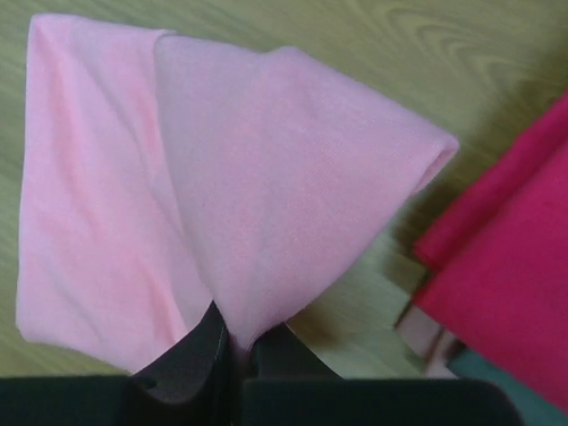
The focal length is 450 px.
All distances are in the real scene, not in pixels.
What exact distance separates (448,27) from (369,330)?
189 millimetres

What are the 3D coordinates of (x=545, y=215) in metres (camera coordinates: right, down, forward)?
(0.117, 0.001, 0.203)

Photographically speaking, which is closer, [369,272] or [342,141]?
[342,141]

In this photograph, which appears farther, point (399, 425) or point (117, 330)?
point (117, 330)

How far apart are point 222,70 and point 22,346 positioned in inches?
10.26

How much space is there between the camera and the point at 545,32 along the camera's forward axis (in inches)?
10.53

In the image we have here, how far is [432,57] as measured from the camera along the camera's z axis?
0.888 feet

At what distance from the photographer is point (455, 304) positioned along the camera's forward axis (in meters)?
0.218

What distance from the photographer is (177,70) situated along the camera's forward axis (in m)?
0.164

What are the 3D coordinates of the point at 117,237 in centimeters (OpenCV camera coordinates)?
(-9.8, 1.4, 25.8)

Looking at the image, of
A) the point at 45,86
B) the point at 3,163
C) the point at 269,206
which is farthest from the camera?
the point at 3,163

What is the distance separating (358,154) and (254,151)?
0.029m

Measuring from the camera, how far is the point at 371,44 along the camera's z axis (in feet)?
0.890

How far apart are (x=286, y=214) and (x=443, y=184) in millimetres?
186

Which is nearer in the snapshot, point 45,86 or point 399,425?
point 399,425

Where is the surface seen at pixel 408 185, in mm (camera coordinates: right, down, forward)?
(33, -7, 120)

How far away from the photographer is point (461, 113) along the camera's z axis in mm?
273

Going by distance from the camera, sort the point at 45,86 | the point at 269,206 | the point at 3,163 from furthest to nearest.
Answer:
the point at 3,163 > the point at 45,86 > the point at 269,206

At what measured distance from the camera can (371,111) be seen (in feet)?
0.414

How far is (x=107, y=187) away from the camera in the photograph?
25.7 cm

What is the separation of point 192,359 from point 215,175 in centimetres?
6.1

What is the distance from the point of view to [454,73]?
27.1 cm

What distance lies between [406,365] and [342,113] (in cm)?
21.4
